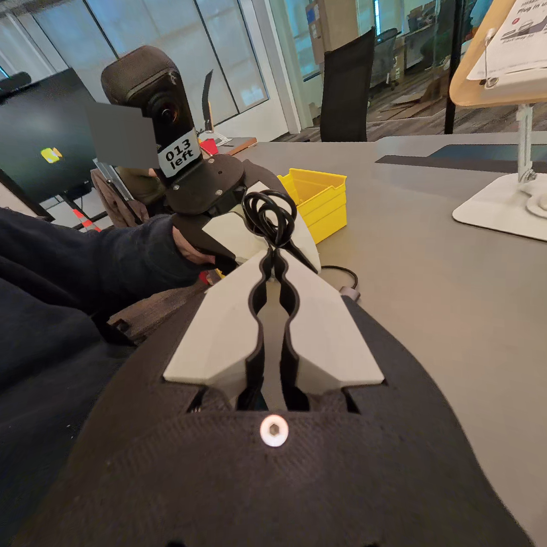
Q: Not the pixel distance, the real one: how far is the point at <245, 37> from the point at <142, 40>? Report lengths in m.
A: ~1.77 meters
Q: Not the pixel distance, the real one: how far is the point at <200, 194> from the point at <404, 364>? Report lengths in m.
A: ~0.19 meters
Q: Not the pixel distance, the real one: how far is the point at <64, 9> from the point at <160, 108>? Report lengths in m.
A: ~5.40 meters
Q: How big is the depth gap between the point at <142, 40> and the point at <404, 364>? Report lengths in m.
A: ~3.49 meters
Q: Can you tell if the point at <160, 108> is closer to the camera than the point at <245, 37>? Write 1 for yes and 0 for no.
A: 1
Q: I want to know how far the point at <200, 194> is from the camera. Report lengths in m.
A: ~0.19 meters
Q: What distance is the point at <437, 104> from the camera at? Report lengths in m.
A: ~3.03 meters
